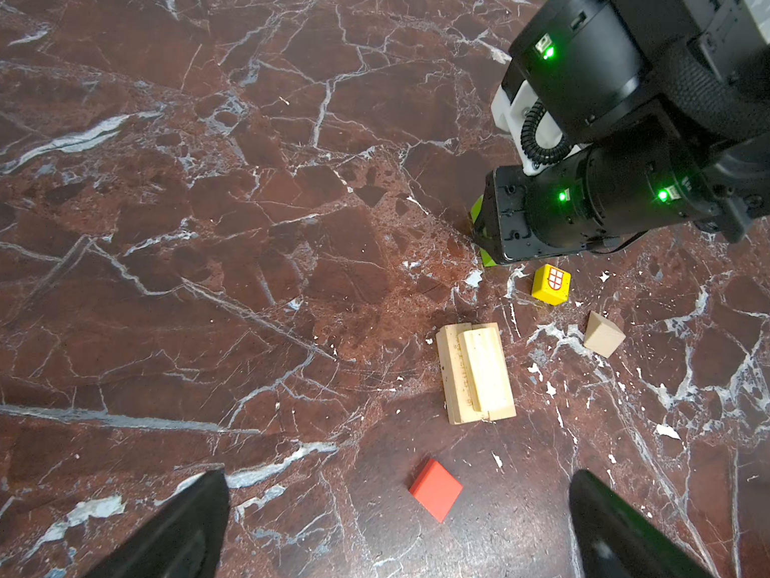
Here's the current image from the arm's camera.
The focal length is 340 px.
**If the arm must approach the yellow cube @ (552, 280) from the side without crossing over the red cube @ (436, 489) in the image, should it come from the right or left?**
Right

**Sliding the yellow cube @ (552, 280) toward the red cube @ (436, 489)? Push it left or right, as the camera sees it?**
Left

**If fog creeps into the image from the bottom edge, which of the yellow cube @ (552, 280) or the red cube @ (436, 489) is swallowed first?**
The red cube

